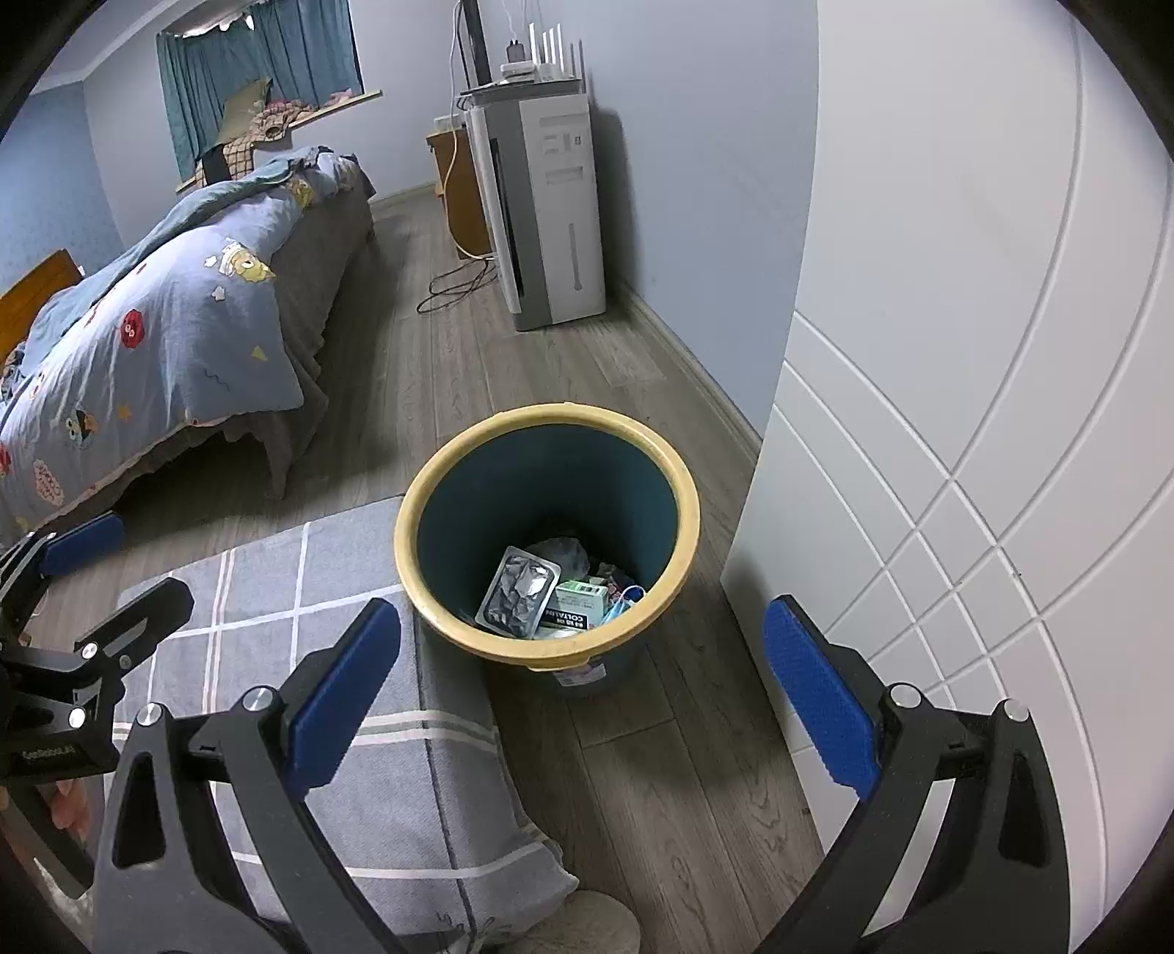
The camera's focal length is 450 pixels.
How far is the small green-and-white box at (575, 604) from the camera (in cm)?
50.2
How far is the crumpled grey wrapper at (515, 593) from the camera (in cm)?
50.2
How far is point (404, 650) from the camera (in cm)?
32.8
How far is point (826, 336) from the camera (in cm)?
25.6
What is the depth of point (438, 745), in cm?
27.9
